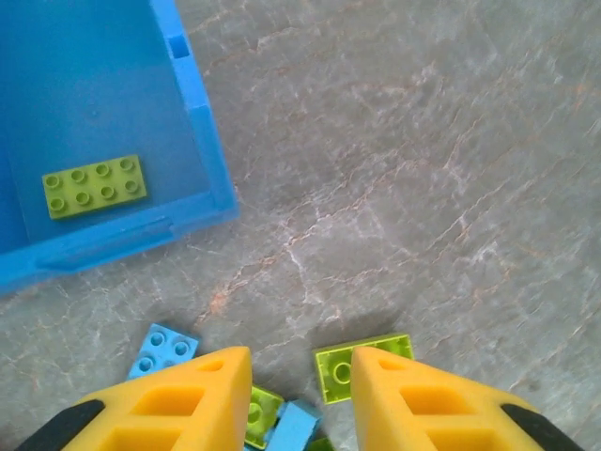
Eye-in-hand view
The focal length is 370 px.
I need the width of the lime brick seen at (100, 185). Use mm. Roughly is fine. 31 millimetres
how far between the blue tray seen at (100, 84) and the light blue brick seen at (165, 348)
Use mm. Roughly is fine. 200 millimetres
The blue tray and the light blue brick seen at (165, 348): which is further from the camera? The blue tray
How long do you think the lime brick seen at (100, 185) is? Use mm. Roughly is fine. 63 millimetres
